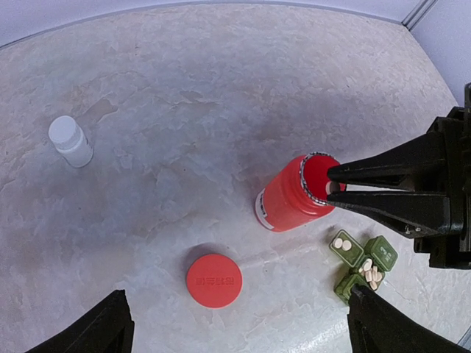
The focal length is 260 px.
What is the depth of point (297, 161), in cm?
19.5
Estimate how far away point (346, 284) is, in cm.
24.6
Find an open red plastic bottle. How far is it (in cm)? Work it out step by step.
Pixel: (291, 200)
Opposite edges: (287, 165), (310, 221)
Size in the image = √((310 − 287)² + (221 − 165)²) = 61 px
Physical size ≈ 4.9 cm
Distance from the camera = focal length × physical size / size in the image = 260 × 4.9 / 61 = 20.9 cm
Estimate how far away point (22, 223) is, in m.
0.21
